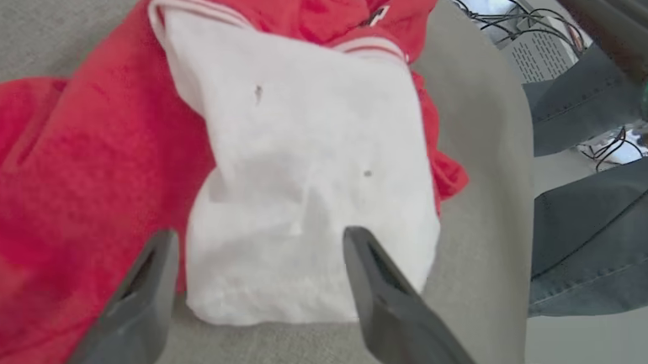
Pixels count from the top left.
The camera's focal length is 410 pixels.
Measured from the camera, the spot at pixel (463, 85) is 0.352 m away.
Looking through the camera, the spot at pixel (303, 345) is about 0.177 m away.
The distance between the lens and the spot at pixel (57, 299) is 0.127 m.
